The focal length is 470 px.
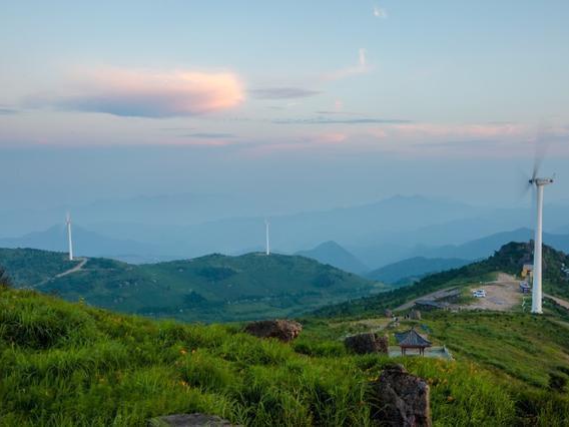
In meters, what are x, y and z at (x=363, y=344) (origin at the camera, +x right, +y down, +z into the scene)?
(2.52, 4.20, 15.04)

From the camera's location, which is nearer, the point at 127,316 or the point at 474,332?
the point at 127,316

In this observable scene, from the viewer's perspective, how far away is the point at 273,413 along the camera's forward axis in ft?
29.9

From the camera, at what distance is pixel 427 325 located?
226 feet

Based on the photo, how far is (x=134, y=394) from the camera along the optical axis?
859 cm

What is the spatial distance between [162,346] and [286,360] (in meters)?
3.25

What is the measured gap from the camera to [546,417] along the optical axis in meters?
10.5

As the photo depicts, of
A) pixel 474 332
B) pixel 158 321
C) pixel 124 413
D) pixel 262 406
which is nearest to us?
pixel 124 413

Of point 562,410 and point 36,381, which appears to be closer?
point 36,381

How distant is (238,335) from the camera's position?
13.9 meters

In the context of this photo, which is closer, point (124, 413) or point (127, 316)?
point (124, 413)

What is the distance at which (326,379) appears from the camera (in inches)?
406

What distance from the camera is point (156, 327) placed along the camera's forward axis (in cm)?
1394

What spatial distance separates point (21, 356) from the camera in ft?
32.5

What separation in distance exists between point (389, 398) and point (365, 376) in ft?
4.35

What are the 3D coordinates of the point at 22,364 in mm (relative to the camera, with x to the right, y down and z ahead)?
(-5275, 3041, 9502)

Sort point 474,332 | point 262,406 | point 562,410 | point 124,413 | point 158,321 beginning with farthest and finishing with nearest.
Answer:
point 474,332
point 158,321
point 562,410
point 262,406
point 124,413

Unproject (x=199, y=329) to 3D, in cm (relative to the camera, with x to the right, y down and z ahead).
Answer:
(-248, 340, 1382)

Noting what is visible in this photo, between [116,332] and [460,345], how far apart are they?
4942cm

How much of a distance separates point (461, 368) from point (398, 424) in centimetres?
500

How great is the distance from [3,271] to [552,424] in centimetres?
3882

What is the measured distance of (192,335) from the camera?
43.7 ft

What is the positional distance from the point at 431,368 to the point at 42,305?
35.3ft
